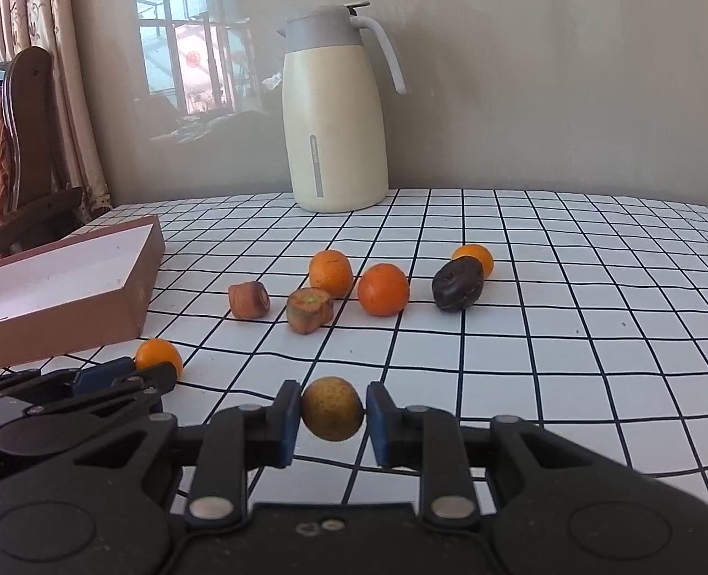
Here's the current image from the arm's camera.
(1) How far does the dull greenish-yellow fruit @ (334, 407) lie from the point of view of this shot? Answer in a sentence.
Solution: It's roughly 4.8 inches from the lens.
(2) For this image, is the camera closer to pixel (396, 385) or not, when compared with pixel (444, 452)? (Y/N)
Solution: N
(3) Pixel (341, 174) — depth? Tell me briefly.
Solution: About 19.6 inches.
